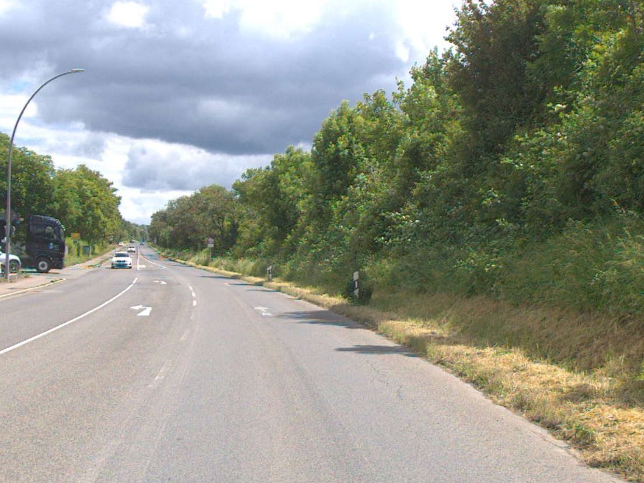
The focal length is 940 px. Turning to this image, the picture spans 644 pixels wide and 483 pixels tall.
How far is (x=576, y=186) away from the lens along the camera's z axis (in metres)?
17.1

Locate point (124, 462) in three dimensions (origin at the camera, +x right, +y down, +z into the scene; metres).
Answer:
(-1.41, 1.51, 6.72)

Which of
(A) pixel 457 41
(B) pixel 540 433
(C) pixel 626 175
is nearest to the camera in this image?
(B) pixel 540 433

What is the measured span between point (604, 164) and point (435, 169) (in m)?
17.2

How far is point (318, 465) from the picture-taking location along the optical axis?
679 centimetres

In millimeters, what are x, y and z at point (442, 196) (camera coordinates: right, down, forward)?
(3477, -1230, 27149)

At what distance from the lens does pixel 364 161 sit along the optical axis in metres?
51.1

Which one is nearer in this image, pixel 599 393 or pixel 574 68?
pixel 599 393

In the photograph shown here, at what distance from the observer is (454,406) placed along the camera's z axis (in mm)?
9491

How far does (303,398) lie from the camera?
991 centimetres

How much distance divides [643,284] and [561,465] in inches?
198

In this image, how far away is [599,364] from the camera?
11.0 metres

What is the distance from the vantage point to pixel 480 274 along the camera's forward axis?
61.4 feet

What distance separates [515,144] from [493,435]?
14.4 m

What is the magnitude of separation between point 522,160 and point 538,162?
4.87ft

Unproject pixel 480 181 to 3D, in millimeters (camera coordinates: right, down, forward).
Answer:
(3857, -1390, 22887)

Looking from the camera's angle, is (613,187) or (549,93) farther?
(549,93)

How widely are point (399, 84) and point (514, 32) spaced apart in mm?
21565

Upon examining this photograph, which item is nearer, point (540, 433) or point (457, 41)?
point (540, 433)

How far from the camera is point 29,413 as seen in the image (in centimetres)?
893

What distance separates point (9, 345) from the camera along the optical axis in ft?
51.7

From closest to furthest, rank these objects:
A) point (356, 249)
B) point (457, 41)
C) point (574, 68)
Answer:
point (574, 68), point (457, 41), point (356, 249)

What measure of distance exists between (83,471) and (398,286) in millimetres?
20937
